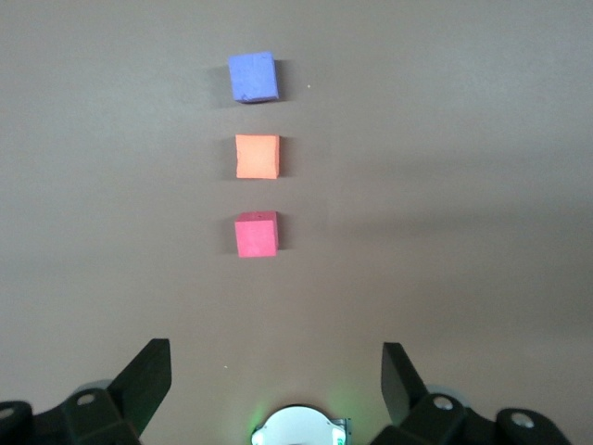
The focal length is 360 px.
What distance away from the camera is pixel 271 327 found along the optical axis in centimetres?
67.1

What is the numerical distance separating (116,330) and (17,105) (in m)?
0.416

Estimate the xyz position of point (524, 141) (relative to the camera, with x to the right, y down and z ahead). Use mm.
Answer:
(367, -139, 580)

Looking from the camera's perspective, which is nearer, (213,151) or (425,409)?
(425,409)

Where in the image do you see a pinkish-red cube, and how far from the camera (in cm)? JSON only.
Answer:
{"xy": [257, 234], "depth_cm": 56.2}

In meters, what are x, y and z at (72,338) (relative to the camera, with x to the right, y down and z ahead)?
(-0.432, 0.214, 0.678)

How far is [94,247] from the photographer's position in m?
0.629

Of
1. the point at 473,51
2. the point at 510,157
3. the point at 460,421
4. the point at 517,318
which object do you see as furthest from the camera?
the point at 517,318

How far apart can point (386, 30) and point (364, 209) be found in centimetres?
27.7

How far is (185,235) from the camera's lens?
62.3 centimetres

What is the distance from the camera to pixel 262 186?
0.601 meters

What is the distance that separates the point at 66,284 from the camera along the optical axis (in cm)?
64.7

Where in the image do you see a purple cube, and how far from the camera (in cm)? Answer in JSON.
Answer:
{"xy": [253, 76], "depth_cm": 50.0}

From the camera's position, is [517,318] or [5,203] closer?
[5,203]

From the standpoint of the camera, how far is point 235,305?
659 mm

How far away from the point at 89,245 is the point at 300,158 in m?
0.401

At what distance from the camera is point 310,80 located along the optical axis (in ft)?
1.824

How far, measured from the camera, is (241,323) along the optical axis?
0.668 metres

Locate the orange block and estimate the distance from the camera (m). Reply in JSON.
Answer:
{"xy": [257, 156], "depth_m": 0.532}

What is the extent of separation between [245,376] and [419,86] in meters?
0.608
